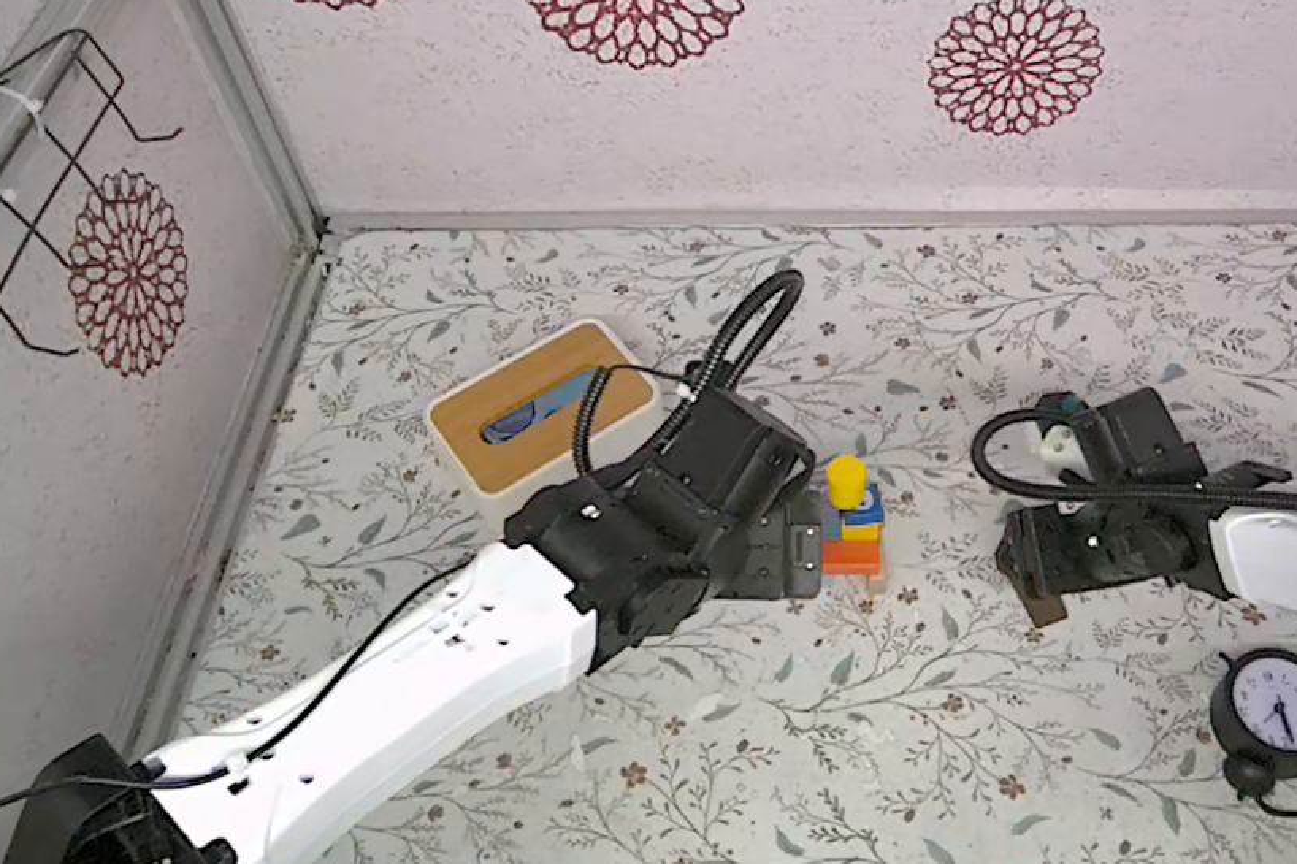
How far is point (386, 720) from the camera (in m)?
0.472
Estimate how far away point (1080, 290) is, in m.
1.182
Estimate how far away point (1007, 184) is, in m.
1.264
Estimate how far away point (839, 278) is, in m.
1.198
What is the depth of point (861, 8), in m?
1.102
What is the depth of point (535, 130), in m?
1.202
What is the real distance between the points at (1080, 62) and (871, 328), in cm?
33.0
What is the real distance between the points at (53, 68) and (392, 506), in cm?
42.3
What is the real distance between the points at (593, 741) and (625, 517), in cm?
38.4
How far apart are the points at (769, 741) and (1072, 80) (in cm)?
69.1
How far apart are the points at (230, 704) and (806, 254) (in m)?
0.652
